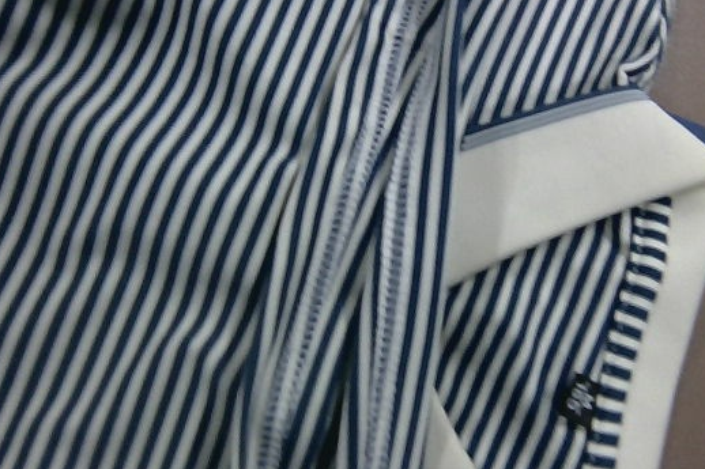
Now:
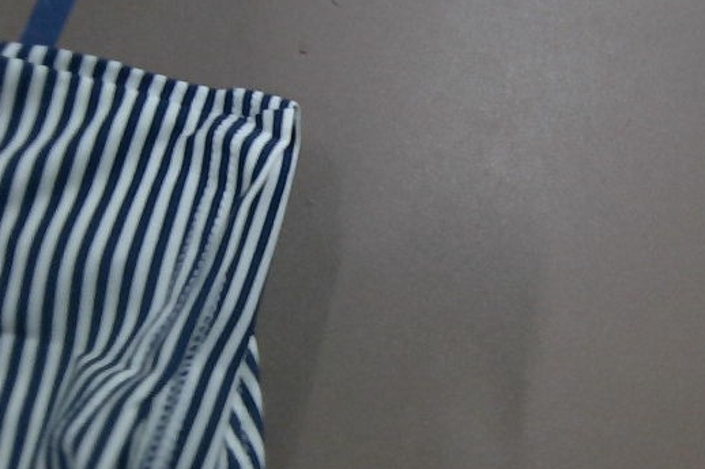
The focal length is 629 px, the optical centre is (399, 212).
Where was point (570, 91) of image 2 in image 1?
out of view
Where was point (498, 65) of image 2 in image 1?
out of view
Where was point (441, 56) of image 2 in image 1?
out of view
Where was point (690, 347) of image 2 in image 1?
out of view
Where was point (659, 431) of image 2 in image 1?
out of view
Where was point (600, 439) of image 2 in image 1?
out of view
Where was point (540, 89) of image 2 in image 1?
out of view
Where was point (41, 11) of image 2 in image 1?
out of view
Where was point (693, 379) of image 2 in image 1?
out of view
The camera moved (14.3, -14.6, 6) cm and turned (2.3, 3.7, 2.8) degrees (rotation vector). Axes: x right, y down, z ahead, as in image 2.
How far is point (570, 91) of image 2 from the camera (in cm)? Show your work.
Match in image 1: out of view, so can't triangulate
Depth by eye ≈ 22.4 cm
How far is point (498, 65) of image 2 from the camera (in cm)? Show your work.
Match in image 1: out of view, so can't triangulate
Depth by eye ≈ 22.0 cm
